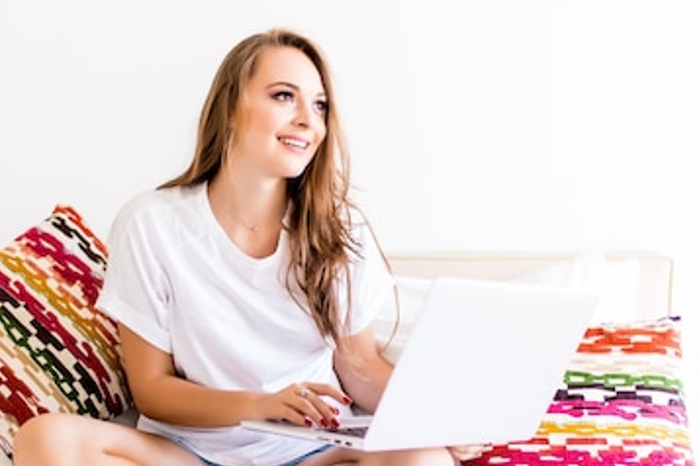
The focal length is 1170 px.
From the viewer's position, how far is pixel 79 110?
2.21m

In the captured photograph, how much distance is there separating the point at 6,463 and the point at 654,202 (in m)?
1.34

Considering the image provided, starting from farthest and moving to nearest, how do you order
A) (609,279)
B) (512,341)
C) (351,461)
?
(609,279)
(351,461)
(512,341)

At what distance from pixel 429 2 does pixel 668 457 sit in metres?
0.99

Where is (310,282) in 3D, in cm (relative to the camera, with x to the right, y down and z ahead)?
(-6, 7, 171)

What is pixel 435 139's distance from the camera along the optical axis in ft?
7.52

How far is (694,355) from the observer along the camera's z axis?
7.77 ft

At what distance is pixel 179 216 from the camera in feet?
5.66

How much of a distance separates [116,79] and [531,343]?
1.14 m

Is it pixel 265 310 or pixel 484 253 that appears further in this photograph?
pixel 484 253

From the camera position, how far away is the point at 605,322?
205 cm

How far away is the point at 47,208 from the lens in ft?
7.27

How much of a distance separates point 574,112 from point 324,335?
850 millimetres

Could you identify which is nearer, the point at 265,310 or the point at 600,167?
the point at 265,310

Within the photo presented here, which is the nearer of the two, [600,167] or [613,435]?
[613,435]

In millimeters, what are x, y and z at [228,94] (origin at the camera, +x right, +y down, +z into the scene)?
(-181, -206, 1748)

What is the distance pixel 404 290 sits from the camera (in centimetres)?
205

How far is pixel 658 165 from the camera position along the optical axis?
2343mm

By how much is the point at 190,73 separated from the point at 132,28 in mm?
138

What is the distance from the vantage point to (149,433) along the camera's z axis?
1668 millimetres

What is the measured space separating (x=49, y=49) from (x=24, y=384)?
0.73m

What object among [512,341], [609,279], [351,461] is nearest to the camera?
[512,341]

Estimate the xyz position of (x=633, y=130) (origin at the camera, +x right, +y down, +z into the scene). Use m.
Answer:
(0.55, -0.20, 2.33)
